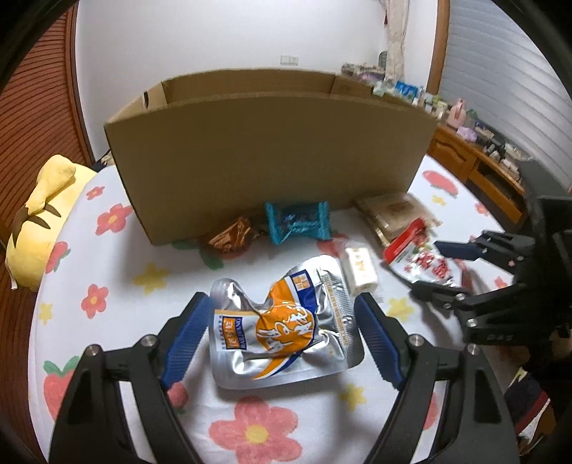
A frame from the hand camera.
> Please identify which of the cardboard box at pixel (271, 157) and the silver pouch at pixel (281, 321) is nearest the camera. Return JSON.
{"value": "silver pouch"}
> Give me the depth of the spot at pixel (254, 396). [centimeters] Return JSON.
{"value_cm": 11.2}
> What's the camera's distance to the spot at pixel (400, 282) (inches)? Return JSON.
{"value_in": 7.0}
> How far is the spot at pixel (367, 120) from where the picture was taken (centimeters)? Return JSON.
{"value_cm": 15.4}
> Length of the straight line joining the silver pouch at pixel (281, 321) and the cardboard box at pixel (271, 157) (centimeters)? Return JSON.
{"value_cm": 11.5}
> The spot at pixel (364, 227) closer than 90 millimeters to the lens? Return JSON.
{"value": false}
